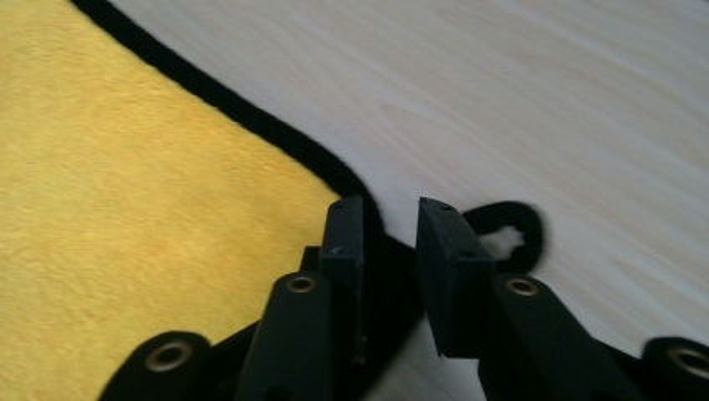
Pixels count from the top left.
How far is the point at (34, 363) away from the point at (469, 137) (centimeters)?
Answer: Just about 15.6cm.
Tell me the distance between the camera and the point at (34, 363). Measure in centimeters.
Answer: Around 9.8cm.
depth check: the towel @ (126, 208) vs the point at (469, 137), which is farther
Answer: I think the point at (469, 137).
Has the point at (555, 157) got more than 11cm of space between it and the camera? Write 1 for yes and 0 for no.
Answer: 1
closer one? the point at (221, 239) / the point at (408, 50)
Answer: The point at (221, 239).
How far into the scene is the point at (173, 314), counting from the camera (centimeters)?
Answer: Approximately 10.6cm.
Taking depth into account, what's the distance between the towel @ (126, 208) and the point at (408, 50) (centimeters)?
Answer: Looks like 13.2cm.
